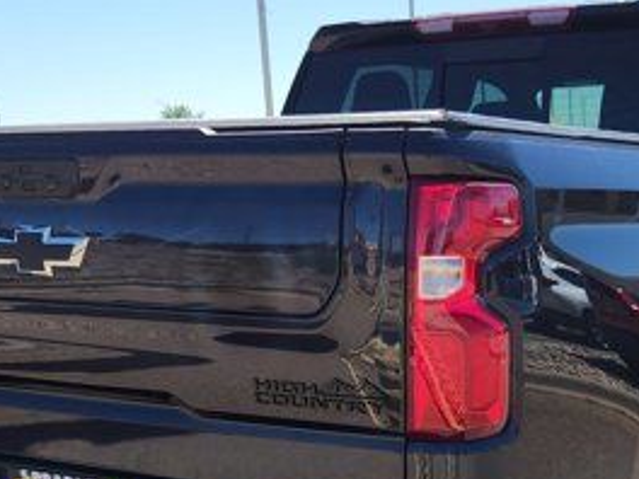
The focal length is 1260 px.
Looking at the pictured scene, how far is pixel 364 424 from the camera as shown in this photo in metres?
2.42

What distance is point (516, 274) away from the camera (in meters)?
2.41

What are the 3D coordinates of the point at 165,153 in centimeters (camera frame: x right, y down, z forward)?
(-32, -18, 266)

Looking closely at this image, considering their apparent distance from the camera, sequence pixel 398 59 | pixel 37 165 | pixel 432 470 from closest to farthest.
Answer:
pixel 432 470
pixel 37 165
pixel 398 59

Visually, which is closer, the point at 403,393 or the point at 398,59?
the point at 403,393

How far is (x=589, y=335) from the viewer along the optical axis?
258cm

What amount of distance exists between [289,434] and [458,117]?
71 cm

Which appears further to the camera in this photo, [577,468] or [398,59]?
[398,59]

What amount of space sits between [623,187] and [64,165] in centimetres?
124

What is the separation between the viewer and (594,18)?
4151 millimetres

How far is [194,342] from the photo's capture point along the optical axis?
2.62 meters

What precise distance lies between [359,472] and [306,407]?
0.56ft

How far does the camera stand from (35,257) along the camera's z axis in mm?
2849

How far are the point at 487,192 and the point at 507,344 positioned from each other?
0.96 feet

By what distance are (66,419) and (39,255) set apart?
1.22ft

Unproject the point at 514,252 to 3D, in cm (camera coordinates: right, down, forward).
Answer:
(37, 3, 241)

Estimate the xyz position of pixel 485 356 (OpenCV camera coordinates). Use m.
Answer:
(0.31, 0.22, 2.36)

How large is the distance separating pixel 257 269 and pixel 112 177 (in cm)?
43

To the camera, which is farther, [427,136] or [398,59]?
[398,59]

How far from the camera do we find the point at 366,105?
4715 mm

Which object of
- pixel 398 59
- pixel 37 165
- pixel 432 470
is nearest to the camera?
pixel 432 470

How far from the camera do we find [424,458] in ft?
7.73

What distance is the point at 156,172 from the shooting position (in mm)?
2676
